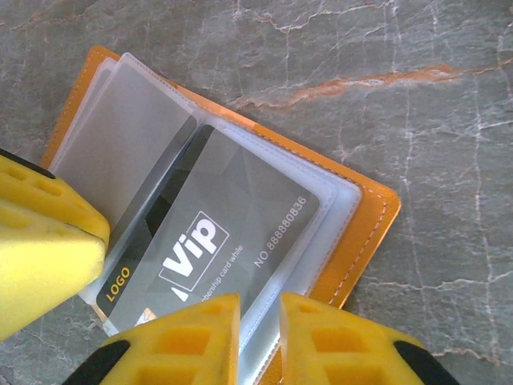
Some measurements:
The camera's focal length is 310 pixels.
Centering the tool tip on the sleeved VIP card calls for a sideways translation of 11 mm to the left.
In the wrist camera image, the vertical offset of the sleeved VIP card from the gripper's pointing line is 17 mm up.
The remaining forward travel before the fingers are even with the tan-orange card holder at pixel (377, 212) is 14 mm.
To face the tan-orange card holder head-on, the hand should translate 35 mm to the right and 25 mm up.
The depth of the sleeved VIP card is 109 mm.
